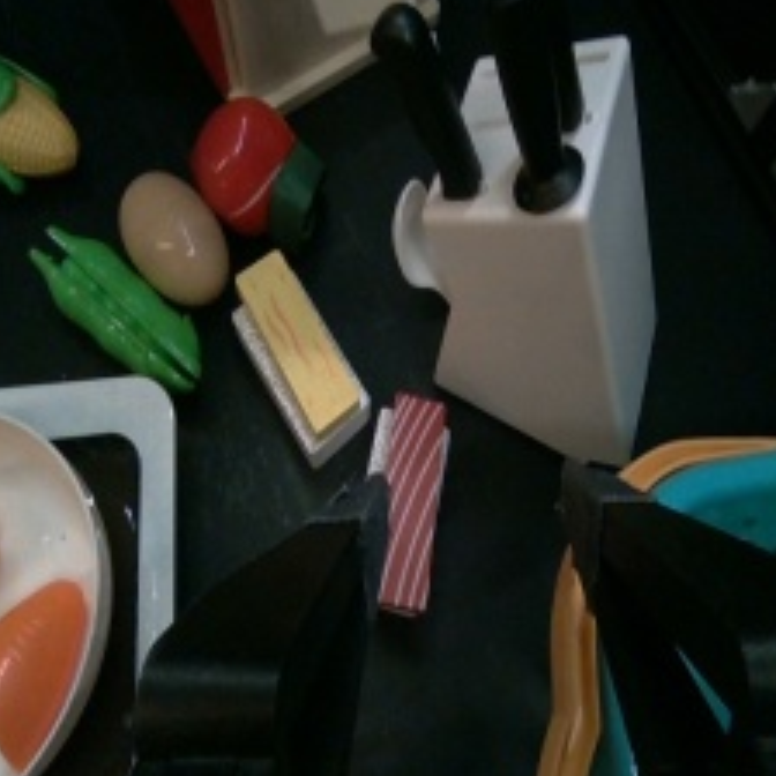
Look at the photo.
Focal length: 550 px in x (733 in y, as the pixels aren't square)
Which one is deeper in the image, the white knife block at <549, 247> or the bacon strip at <417, 504>? The bacon strip is the farther one.
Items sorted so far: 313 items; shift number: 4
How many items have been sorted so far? So far, 313 items have been sorted.
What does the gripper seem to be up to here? It seems to be reaching among toy food items, perhaps to pick one up.
What's the range from the camera to the green pea pod at <98, 296>? The green pea pod at <98, 296> sits about 276 mm away.
The butter stick at <303, 351> width? I'd estimate 42 mm.
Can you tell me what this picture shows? A robot gripper reaches over a dark surface scattered with toy food, a white knife block with black-handled knives, a pan or plate holding an orange item, and a teal and orange container.
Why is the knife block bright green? The knife block isn't green; it is white.
